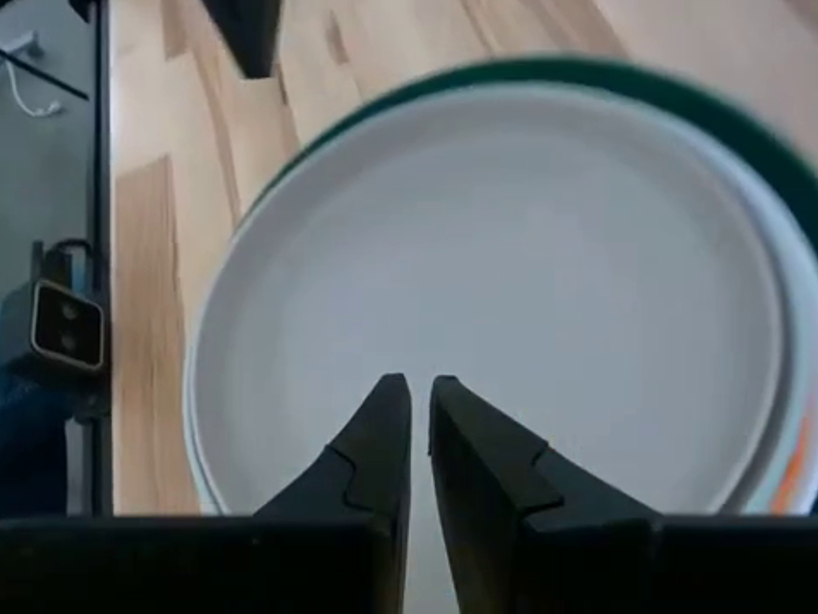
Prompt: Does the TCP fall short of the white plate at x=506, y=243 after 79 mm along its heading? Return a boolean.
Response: True

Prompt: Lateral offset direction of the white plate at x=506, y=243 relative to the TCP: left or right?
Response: Right.

